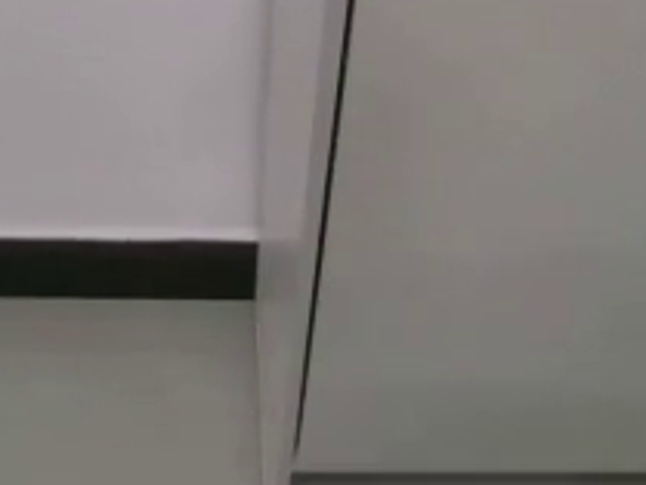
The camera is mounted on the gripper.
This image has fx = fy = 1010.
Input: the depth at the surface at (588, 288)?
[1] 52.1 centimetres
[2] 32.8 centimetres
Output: [1] 52.1 centimetres
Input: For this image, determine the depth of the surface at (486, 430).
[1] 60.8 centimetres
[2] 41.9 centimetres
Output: [1] 60.8 centimetres
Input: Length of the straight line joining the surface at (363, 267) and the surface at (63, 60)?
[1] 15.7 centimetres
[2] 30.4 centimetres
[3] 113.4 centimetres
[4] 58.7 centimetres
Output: [2] 30.4 centimetres
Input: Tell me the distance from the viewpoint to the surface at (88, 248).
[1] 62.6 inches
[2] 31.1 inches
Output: [2] 31.1 inches
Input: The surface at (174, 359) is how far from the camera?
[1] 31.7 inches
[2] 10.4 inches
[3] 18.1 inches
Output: [1] 31.7 inches
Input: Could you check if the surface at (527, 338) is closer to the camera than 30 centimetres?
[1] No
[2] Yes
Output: [1] No
